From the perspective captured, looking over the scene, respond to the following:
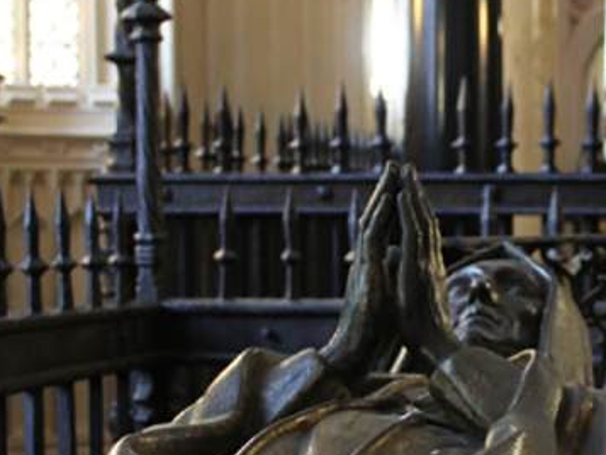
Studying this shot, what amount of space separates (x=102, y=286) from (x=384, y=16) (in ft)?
25.4

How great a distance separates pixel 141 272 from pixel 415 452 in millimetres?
2689

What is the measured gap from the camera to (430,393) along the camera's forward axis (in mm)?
2096

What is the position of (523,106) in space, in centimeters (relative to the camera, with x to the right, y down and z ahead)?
(172, -95, 1232)

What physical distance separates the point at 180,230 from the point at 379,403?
4222 mm

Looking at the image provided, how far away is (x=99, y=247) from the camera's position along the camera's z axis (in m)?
4.31

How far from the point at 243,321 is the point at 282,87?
586 centimetres

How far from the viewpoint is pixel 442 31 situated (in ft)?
22.7

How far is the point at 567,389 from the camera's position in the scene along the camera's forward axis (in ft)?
6.72

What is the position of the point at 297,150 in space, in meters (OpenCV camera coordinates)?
(-0.02, -0.31, 6.37)

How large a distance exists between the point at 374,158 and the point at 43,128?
6.49ft

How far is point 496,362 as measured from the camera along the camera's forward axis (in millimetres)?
2094

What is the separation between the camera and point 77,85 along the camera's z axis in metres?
9.60

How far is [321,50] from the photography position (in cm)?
1034

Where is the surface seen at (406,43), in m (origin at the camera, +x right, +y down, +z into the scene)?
(0.46, -0.82, 7.12)

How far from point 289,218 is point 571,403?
2.55 metres

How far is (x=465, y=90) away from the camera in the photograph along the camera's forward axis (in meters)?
6.11

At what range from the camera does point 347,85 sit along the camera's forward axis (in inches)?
424
